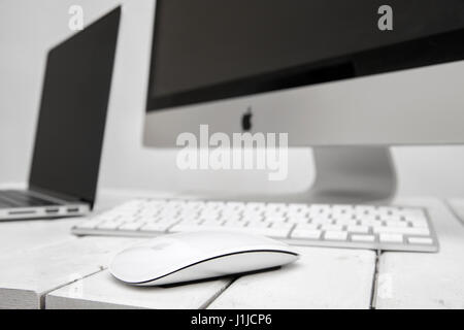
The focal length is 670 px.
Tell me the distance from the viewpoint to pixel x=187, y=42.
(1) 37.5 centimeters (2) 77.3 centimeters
(2) 77.3 centimeters
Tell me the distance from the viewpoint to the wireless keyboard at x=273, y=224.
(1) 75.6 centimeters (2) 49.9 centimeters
(2) 49.9 centimeters
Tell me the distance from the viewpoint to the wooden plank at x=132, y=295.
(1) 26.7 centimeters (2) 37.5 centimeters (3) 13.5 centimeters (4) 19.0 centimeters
(2) 37.5 centimeters
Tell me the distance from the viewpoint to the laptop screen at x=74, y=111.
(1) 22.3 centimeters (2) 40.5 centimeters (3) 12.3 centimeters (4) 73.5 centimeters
(4) 73.5 centimeters
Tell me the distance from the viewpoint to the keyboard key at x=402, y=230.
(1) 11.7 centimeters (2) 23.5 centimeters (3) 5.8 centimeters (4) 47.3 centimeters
(4) 47.3 centimeters
